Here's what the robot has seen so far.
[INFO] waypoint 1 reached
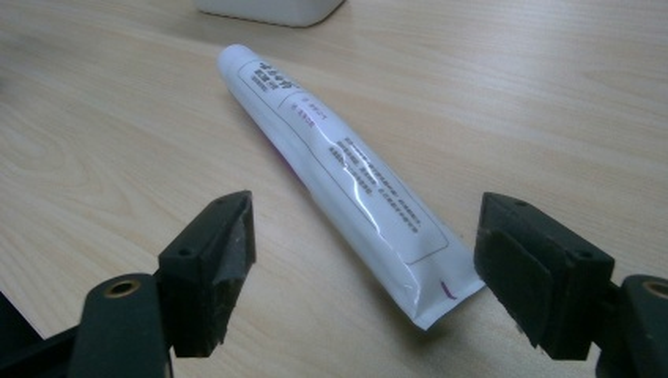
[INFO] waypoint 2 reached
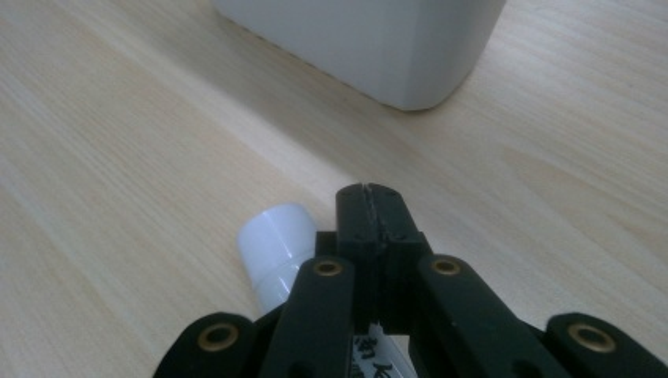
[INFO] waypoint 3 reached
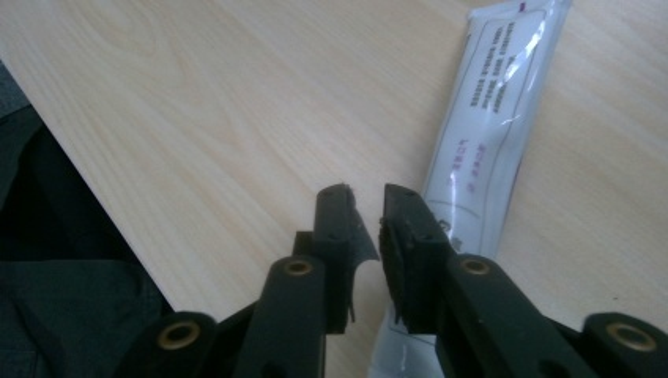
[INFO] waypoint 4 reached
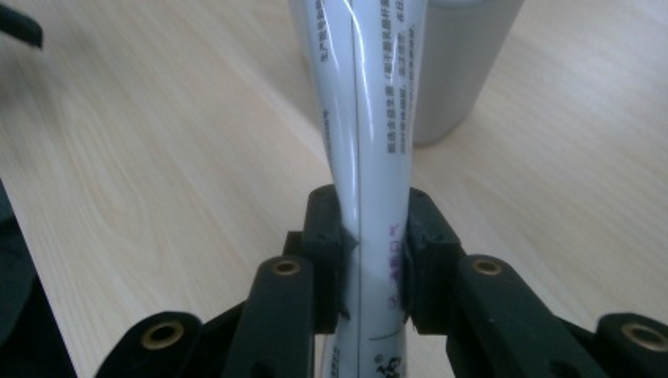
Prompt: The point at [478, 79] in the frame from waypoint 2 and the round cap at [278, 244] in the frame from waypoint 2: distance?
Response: 0.126 metres

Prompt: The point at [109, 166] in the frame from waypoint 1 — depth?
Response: 0.208 metres

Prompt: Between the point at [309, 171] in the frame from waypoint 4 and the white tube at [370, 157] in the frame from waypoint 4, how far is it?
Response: 0.167 metres

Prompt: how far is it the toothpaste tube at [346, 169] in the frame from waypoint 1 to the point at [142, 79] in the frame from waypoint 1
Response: 0.210 metres

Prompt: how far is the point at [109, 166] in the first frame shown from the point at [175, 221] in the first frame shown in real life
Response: 0.072 metres

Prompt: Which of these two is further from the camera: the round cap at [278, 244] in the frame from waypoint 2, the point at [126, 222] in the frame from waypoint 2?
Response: the point at [126, 222] in the frame from waypoint 2

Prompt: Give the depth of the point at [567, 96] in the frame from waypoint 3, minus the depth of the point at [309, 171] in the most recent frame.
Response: -0.074 metres

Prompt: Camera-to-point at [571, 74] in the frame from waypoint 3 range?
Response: 0.169 metres

